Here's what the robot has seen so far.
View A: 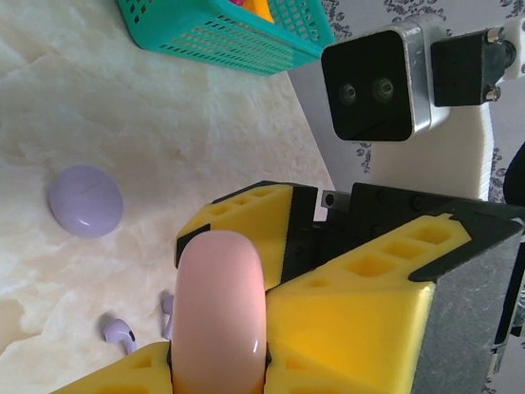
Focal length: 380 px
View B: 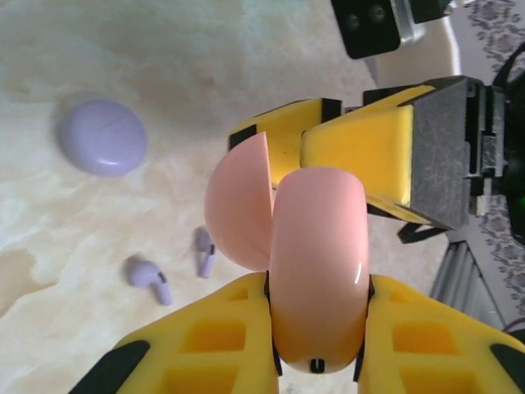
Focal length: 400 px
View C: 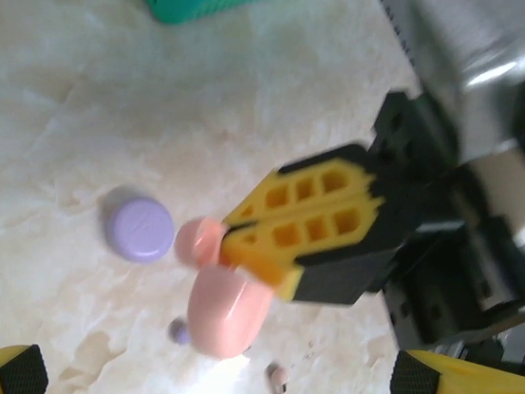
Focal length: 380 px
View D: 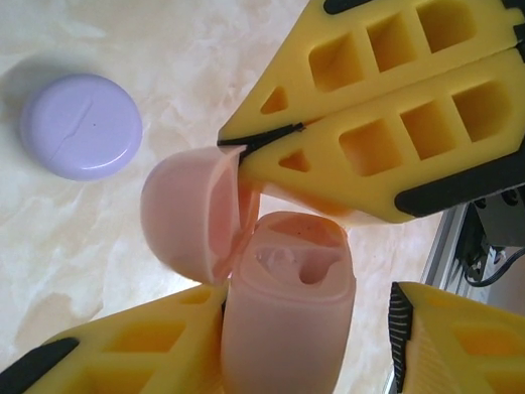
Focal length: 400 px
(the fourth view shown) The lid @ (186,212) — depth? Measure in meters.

Approx. 0.061 metres

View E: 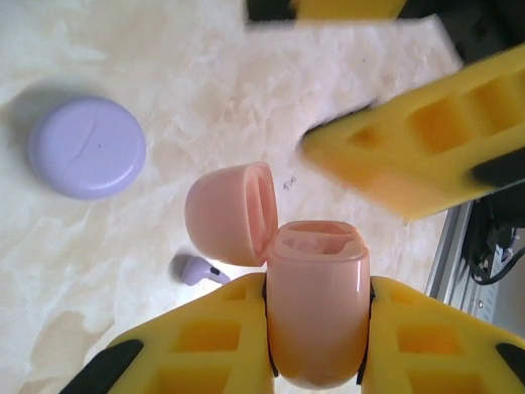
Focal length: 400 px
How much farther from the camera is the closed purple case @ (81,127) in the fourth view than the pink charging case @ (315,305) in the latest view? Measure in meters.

0.103 metres

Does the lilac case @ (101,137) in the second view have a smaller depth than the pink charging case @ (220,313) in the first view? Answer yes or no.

No

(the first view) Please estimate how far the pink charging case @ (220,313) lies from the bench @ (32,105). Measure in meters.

Approx. 0.240 metres

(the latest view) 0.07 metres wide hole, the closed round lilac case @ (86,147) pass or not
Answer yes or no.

Yes

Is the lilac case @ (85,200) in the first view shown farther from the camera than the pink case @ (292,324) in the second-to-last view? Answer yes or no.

Yes

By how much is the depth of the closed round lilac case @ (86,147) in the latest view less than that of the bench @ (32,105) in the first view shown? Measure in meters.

0.075 metres

